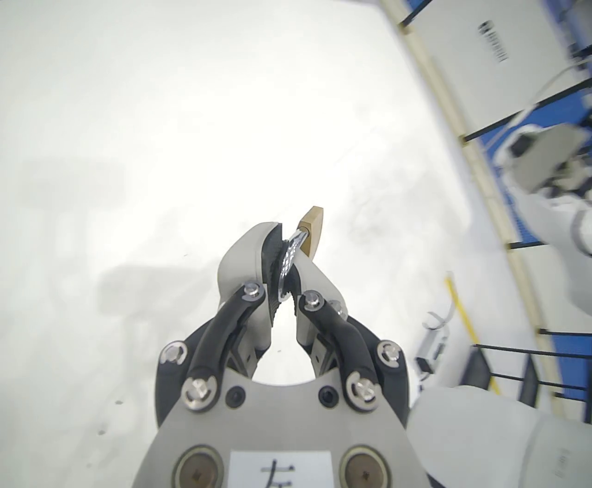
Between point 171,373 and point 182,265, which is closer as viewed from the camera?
point 171,373

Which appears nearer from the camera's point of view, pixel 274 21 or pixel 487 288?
pixel 274 21

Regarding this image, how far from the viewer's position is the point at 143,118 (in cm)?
19.3

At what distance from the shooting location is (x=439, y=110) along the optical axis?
222.1 cm

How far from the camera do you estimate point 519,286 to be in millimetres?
2788

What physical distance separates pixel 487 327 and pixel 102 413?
2915mm

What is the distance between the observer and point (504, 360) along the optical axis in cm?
208.3

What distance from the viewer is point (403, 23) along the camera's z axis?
213.1 centimetres

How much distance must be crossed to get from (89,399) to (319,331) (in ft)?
0.622

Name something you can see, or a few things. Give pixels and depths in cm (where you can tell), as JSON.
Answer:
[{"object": "padlock", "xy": [314, 230]}, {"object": "shackle", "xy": [287, 262], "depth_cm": 10.9}]

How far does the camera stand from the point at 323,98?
324mm

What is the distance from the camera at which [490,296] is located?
2.184 meters

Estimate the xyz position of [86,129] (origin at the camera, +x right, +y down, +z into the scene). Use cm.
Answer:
(-16.5, -9.4, 16.9)

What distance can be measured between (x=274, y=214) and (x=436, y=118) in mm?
2749

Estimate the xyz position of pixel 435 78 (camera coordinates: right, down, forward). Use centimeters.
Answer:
(162.3, -181.5, 228.1)

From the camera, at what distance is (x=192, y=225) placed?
0.204 metres

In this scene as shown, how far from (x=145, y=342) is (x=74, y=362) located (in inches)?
1.85
